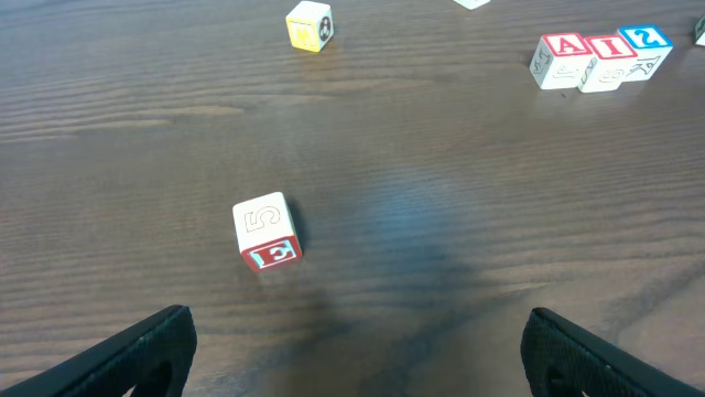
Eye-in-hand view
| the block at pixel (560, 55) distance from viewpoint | 26.4 centimetres |
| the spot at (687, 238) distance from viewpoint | 20.9 centimetres |
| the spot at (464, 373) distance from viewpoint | 17.5 centimetres |
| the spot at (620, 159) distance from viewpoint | 24.4 centimetres |
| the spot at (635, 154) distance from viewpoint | 24.6 centimetres |
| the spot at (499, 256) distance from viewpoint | 20.9 centimetres |
